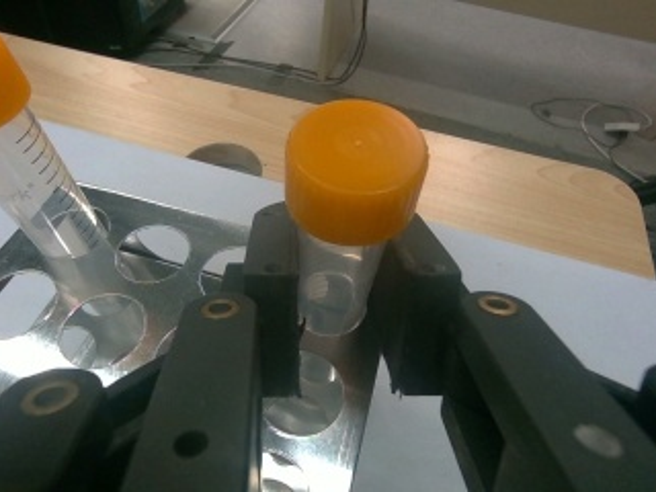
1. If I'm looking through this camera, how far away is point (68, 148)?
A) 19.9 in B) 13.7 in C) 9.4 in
C
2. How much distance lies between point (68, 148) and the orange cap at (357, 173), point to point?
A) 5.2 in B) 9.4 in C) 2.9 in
B
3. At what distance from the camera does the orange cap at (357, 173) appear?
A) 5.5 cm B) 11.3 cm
A
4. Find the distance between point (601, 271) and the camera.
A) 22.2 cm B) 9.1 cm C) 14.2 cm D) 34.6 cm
A
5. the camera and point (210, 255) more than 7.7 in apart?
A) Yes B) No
B
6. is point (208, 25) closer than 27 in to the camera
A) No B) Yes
A
